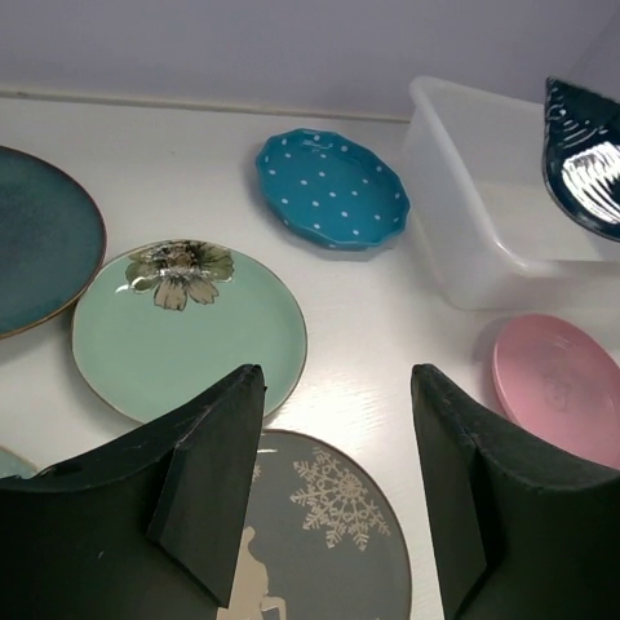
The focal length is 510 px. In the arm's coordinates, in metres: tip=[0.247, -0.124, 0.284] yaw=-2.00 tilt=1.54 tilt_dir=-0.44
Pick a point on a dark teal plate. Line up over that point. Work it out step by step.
Dark teal plate: at (22, 238)
Going straight down, the gripper lands at: (206, 560)
Error right in the image ≈ -0.200 m
Error up in the image ≈ 0.238 m
Image right, in the arm's axes = (cos(yaw), sin(yaw)) = (cos(-2.00), sin(-2.00)) = (-0.416, -0.909)
Image up, in the arm's axes = (-sin(yaw), cos(yaw)) = (0.909, -0.416)
Move = error right × image right + error up × image up = -0.200 × (-0.416, -0.909) + 0.238 × (0.909, -0.416) = (0.300, 0.083) m
Target = tip + move = (0.247, -0.124) + (0.300, 0.083) = (0.547, -0.041) m
Distance to move = √(0.300² + 0.083²) = 0.311 m
Lined up to begin with (within 0.02 m)? 0.311 ≥ 0.02, so no
